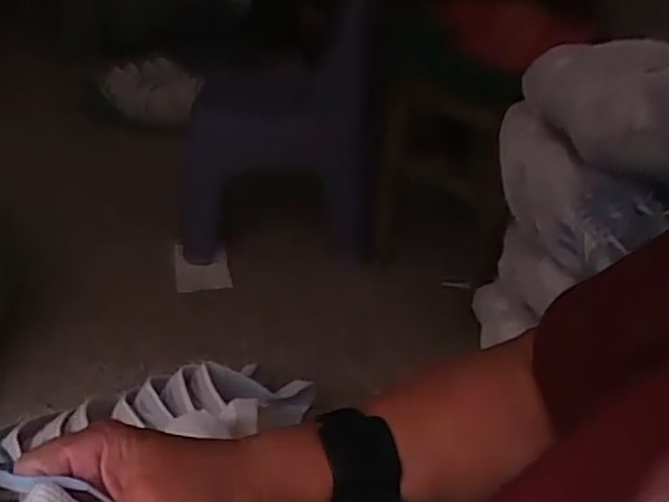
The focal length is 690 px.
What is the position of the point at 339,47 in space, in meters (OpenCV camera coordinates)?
(0.000, -0.380, 1.344)

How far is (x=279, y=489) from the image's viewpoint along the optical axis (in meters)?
0.342

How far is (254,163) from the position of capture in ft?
4.278

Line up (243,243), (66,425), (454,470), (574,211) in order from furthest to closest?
1. (243,243)
2. (574,211)
3. (66,425)
4. (454,470)

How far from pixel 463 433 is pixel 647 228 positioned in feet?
2.198

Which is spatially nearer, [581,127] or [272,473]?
[272,473]

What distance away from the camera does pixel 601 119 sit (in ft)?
3.071

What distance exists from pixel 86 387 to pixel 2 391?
0.149 meters

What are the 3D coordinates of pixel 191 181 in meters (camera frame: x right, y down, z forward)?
(-0.302, -0.144, 1.426)

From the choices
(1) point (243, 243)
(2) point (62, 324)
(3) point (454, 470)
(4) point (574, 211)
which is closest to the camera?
(3) point (454, 470)

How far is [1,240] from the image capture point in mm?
1224

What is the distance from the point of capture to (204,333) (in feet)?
4.214

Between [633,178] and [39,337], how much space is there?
935 mm

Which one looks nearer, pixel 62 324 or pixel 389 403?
pixel 389 403

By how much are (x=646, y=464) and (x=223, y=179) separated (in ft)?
3.906

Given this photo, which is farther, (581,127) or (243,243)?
(243,243)

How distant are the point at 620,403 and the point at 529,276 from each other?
84.6 centimetres

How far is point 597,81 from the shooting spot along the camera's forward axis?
0.931 meters

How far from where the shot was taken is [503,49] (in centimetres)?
144.1

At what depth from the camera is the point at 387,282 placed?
1347 mm

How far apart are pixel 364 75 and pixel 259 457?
45.23 inches

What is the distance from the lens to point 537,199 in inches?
38.79

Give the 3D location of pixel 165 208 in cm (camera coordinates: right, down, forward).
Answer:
(-37.7, -9.4, 150.4)
